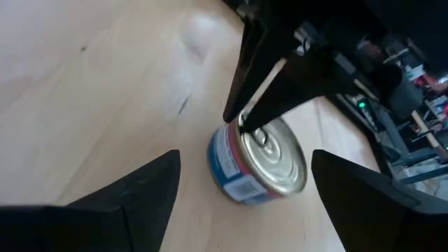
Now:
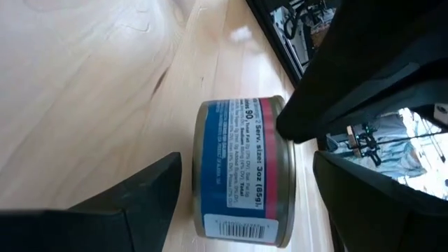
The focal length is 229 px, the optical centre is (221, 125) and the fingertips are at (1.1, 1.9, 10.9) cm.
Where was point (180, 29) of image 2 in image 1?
[197, 68]
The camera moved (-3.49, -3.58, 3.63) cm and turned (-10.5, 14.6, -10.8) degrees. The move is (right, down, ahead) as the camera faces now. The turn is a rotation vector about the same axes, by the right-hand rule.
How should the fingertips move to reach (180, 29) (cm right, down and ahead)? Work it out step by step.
Match in image 1: (197, 68)
Lens distortion: small
Corrected for the turn = (197, 68) rotated by (10.5, -14.6, 10.8) degrees = (149, 6)
Disparity in x = 149 − 180 = -31 px
Pixels from centre = 149 − 221 = -72 px
Depth = (focal length × move right − pixels from centre × move ahead) / disparity = (229 × (-3.49) − (-72) × 3.63) / (-31) = (-799.21 − (-261.36)) / (-31) = -537.85 / (-31) = 17.4 cm
Right of the camera = (x − centre x) × depth / focal length = (180 − 221) × 17.4 / 229 = -3.1 cm
Down from the camera = (y − centre y) × depth / focal length = (29 − 125) × 17.4 / 229 = -7.3 cm
Offset = (right, down, depth) − fingertips = (-3.1, -7.3, 17.4) − (1.1, 1.9, 10.9) = (-4.2, -9.2, 6.5) cm
Is that point where the fingertips would close? no
